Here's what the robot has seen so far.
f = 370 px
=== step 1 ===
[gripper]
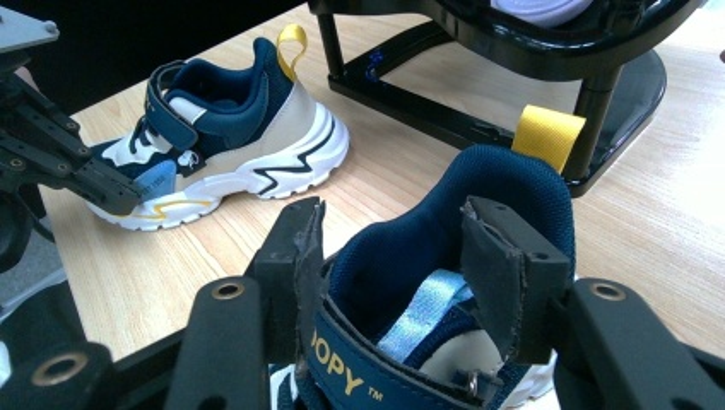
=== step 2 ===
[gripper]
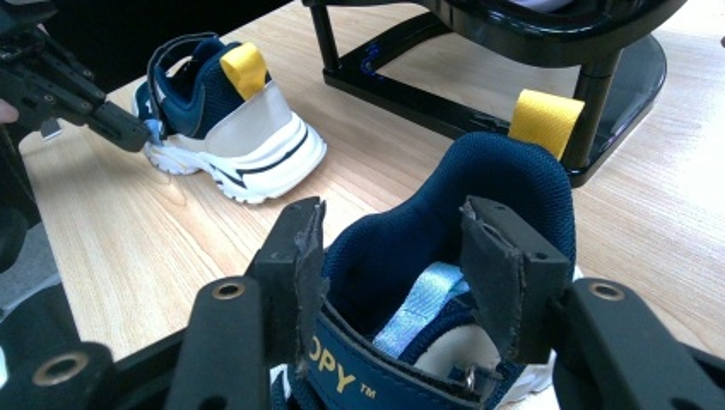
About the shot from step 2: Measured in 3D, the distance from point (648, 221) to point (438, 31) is 294 millimetres.
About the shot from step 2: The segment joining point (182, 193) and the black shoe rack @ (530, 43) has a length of 276 millimetres.
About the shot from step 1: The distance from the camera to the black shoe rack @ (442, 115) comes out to 310 millimetres.
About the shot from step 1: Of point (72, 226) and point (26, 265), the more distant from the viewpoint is point (26, 265).
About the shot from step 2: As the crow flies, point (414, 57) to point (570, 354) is 373 millimetres.
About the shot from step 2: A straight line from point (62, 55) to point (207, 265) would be 214 millimetres long.
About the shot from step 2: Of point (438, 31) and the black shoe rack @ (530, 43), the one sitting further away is point (438, 31).
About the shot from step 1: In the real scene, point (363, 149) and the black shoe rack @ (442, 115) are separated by 71 millimetres, point to point.
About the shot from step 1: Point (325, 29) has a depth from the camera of 349 millimetres.
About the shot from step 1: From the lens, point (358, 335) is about 102 millimetres away.
